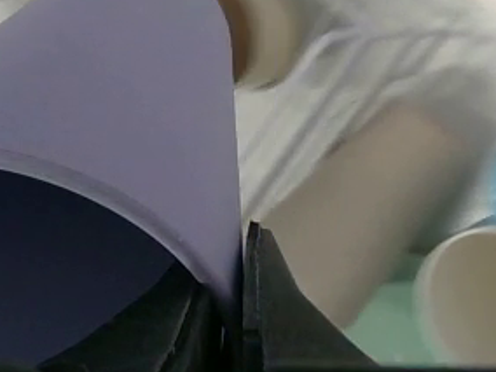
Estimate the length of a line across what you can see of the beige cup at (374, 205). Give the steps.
True size: about 7.0 cm
Opposite edges: (326, 157), (411, 242)
Size in pixels = sqrt((411 - 326)^2 + (242 - 157)^2) = 120 px
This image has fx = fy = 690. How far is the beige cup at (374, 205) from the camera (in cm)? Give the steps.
Distance = focal length * true size / size in pixels = 690 * 7.0 / 120 = 40.2 cm
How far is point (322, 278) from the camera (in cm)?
38.6
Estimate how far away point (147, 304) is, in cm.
9.8
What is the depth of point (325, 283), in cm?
38.6
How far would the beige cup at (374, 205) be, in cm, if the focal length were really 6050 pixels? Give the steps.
Distance = focal length * true size / size in pixels = 6050 * 7.0 / 120 = 352.9 cm
